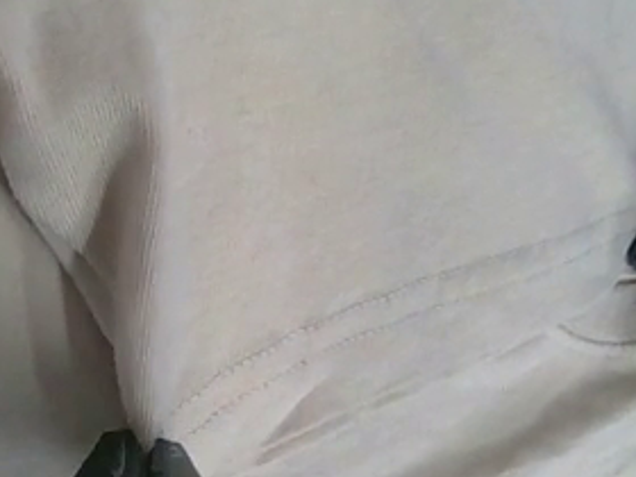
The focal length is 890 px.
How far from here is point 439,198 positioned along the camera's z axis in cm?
18.9

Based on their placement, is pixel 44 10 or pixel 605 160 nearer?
pixel 44 10

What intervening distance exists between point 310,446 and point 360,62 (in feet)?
0.258

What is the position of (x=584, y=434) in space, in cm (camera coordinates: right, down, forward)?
(7.4, 5.6, 25.9)

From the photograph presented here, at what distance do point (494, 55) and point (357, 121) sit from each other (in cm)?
3.6

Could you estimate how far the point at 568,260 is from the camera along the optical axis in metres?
0.234

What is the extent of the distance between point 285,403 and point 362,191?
1.70 inches

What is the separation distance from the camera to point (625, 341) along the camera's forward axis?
0.877 ft

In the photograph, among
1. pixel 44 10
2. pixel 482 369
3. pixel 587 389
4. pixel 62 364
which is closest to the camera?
pixel 44 10

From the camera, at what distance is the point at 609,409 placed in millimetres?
265

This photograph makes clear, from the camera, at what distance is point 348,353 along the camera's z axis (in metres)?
0.183

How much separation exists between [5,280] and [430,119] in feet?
0.296

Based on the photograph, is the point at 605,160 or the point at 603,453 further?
the point at 603,453

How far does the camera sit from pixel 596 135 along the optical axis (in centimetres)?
22.2

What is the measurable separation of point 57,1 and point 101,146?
2.1 cm

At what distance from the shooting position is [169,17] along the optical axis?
0.423ft

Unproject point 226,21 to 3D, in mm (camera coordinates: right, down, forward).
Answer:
(-14, -33, 138)

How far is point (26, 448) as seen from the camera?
13.7 centimetres

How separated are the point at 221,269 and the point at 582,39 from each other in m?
0.101

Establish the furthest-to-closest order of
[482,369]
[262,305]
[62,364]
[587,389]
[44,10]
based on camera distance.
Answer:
[587,389] > [482,369] > [262,305] > [62,364] > [44,10]

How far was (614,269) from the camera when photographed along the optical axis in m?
0.255

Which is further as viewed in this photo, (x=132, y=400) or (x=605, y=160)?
(x=605, y=160)

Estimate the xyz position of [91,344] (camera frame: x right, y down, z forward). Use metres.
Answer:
(-0.037, 0.017, 0.141)
